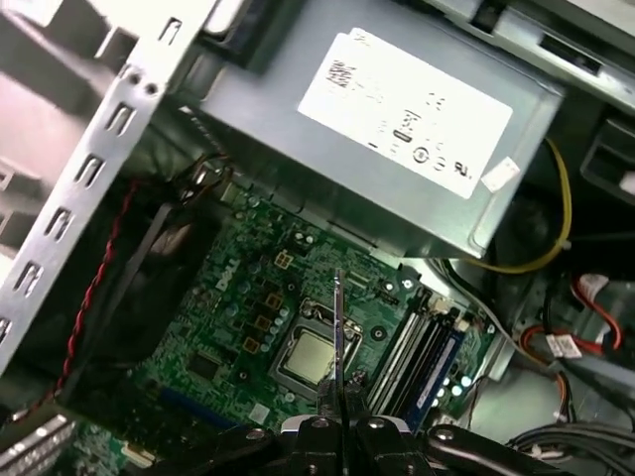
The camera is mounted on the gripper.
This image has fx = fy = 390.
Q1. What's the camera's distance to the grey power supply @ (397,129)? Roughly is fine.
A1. Estimated at 16 cm.

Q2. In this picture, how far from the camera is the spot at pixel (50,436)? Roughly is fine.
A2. Roughly 25 cm from the viewpoint.

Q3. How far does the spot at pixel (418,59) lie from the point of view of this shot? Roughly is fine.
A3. 16 cm, roughly.

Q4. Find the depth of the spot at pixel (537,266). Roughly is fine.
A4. Roughly 25 cm.

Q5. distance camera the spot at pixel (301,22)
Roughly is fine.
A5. The spot at pixel (301,22) sits about 16 cm away.

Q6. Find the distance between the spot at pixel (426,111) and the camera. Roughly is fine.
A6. That's 16 cm.

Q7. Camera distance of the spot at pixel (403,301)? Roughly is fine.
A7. That's 30 cm.

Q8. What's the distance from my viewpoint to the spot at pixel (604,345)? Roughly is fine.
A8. The camera is 23 cm from the spot at pixel (604,345).

